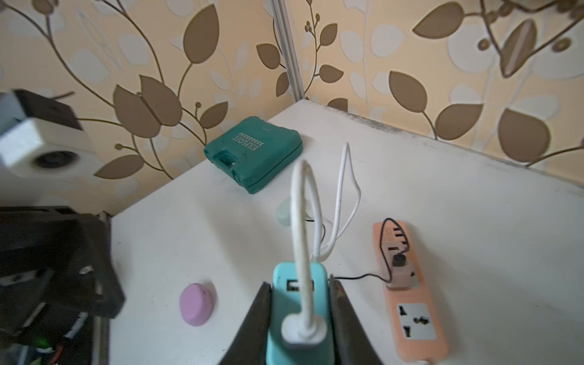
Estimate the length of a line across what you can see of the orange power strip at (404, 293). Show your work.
True size: about 5.5 cm
Endpoints: (386, 300), (426, 286)
Size in pixels = sqrt((426 - 386)^2 + (300 - 286)^2) = 42 px
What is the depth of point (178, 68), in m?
0.568
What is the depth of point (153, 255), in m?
0.437
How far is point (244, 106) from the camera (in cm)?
73.2
